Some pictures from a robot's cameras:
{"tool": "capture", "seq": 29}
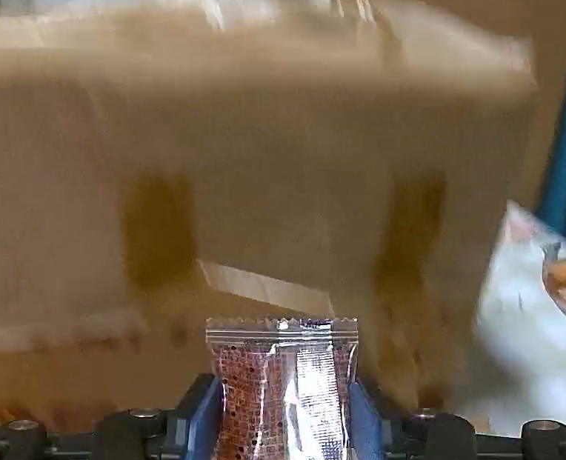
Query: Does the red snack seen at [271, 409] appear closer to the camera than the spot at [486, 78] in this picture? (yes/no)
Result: yes
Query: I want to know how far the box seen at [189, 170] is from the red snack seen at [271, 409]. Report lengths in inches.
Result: distance from the box seen at [189, 170] to the red snack seen at [271, 409] is roughly 3.7 in
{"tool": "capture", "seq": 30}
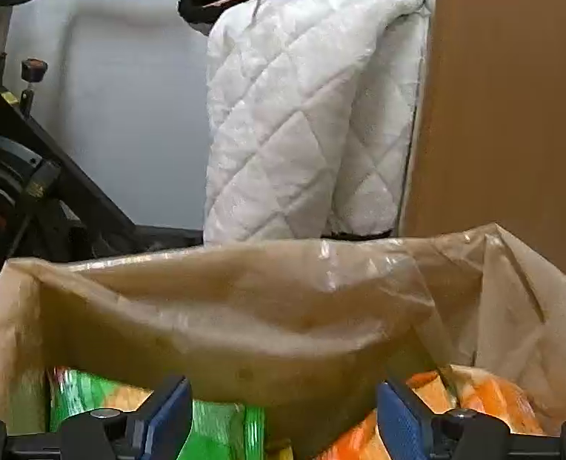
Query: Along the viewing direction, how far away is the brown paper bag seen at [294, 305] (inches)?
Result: From the lens, the brown paper bag seen at [294, 305] is about 11.9 in away.
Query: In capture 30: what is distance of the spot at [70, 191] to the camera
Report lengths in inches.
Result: Seen from the camera, the spot at [70, 191] lies at a depth of 40.0 in.
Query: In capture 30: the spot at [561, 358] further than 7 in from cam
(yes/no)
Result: yes
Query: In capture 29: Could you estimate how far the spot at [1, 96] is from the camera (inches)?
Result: From the lens, the spot at [1, 96] is about 6.4 in away.
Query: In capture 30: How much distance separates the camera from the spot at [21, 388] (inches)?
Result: The spot at [21, 388] lies at roughly 8.4 in from the camera.
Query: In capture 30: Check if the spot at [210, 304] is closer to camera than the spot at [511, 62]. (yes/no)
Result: yes
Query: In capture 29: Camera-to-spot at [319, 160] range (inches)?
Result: From the lens, the spot at [319, 160] is about 8.1 in away.
